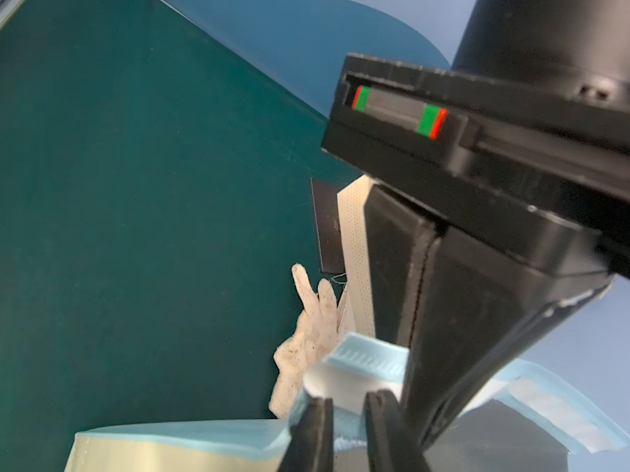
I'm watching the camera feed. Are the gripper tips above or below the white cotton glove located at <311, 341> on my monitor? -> The gripper tips appear below the white cotton glove located at <311, 341> in the picture.
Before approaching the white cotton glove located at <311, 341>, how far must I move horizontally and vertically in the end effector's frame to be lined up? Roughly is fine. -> The gripper should go 4 cm left and 23 cm down.
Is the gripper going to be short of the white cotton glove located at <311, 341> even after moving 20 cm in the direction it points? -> Yes
